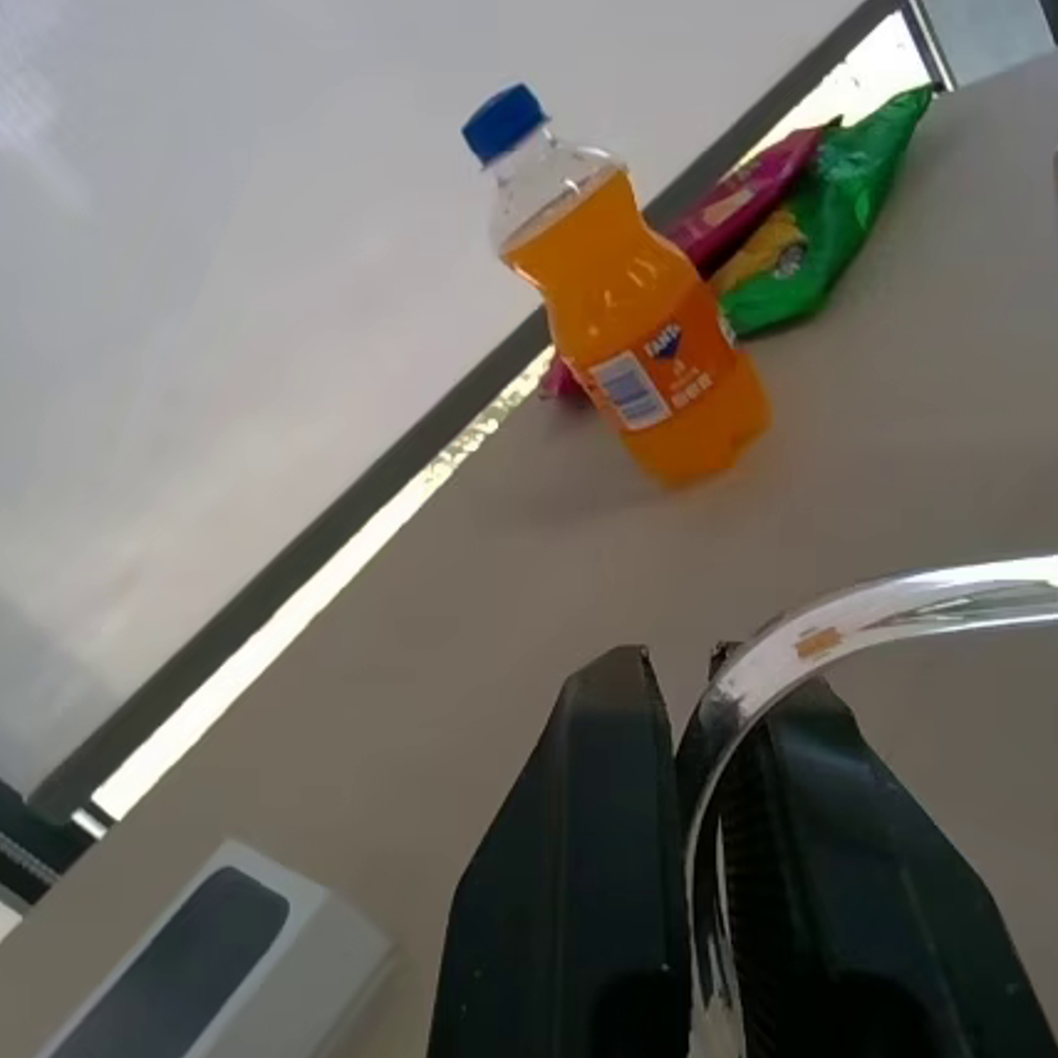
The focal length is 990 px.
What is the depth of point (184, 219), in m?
0.640
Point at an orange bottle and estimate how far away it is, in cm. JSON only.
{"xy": [640, 333], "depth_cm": 35.5}
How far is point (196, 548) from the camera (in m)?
0.662
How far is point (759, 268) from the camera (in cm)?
46.6
